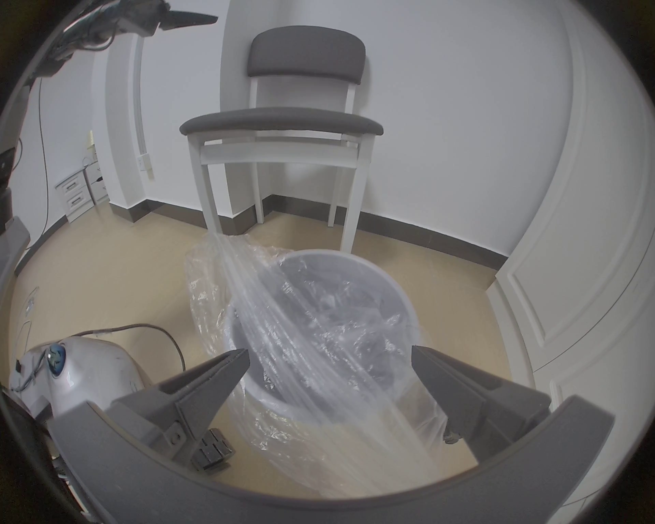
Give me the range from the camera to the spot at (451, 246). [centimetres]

About 73.3 centimetres from the camera.

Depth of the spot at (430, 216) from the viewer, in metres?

That's 0.693 metres.

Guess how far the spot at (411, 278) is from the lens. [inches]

The camera is 24.0 inches from the spot at (411, 278).

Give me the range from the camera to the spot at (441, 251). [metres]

I'd say 0.767 metres.

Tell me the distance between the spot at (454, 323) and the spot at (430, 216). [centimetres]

Roughly 45.6 centimetres.

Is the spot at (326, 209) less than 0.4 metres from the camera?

no

